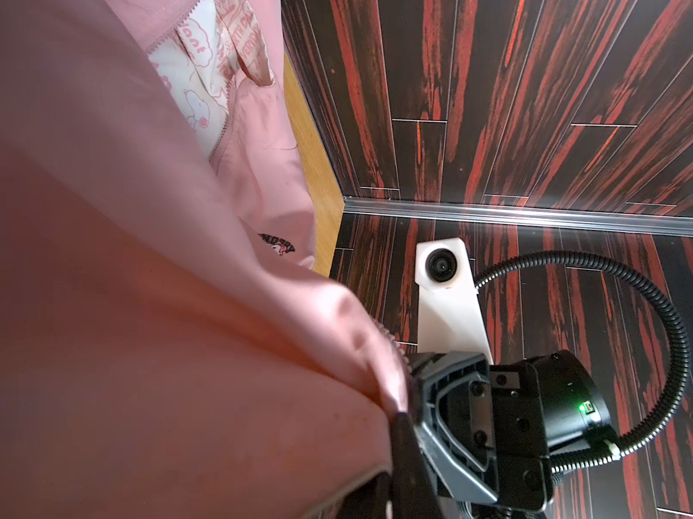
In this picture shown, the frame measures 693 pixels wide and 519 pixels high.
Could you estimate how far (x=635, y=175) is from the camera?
54.6cm

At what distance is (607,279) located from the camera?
633 mm

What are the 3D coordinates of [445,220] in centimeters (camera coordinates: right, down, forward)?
(28.5, -10.3, 79.9)

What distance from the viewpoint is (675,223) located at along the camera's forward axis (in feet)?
2.050

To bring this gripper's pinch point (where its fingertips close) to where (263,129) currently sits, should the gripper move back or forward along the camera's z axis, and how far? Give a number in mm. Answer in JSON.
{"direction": "forward", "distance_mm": 250}

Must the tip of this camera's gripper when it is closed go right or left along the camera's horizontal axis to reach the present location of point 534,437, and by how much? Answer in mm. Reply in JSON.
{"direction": "right", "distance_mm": 85}

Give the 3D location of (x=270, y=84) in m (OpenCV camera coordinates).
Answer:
(-0.075, -0.166, 0.315)

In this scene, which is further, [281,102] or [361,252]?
[361,252]

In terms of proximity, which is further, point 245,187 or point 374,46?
point 374,46

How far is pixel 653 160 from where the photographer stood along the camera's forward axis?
1.651 ft

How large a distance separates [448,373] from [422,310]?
0.226 feet

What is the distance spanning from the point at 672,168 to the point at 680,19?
0.314 meters

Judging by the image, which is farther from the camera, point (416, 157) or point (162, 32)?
point (416, 157)

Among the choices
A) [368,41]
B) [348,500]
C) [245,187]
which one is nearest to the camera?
[348,500]

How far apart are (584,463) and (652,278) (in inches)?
28.89

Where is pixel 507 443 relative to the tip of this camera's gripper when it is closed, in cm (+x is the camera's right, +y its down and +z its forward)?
(7.1, 3.6, 4.7)

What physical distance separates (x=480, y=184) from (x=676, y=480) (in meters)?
0.678

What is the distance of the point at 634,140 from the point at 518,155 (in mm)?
197

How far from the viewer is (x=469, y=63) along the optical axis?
1.475 ft

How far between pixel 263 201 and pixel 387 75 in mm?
319

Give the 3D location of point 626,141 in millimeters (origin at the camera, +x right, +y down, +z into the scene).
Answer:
(526, -209, 485)

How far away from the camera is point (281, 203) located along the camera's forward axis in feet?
1.263

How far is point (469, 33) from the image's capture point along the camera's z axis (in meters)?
0.414

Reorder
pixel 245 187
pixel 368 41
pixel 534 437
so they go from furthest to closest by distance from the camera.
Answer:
pixel 368 41, pixel 245 187, pixel 534 437

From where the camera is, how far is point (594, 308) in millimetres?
615

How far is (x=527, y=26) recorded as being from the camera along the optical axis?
1.261 ft

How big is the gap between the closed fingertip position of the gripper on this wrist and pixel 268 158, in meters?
0.332
